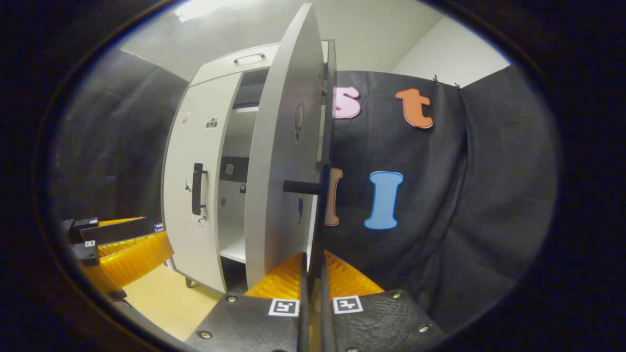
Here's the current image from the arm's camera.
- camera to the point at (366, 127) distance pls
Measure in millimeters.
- It's about 722 millimeters away.
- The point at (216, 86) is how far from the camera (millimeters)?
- Depth: 383 millimeters.
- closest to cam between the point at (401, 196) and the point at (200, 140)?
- The point at (200, 140), I think.
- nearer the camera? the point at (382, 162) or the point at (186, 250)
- The nearer one is the point at (186, 250).
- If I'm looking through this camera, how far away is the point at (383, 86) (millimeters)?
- Somewhere near 704 millimeters.
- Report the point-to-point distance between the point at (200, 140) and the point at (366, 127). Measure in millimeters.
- Around 674 millimeters, point to point.
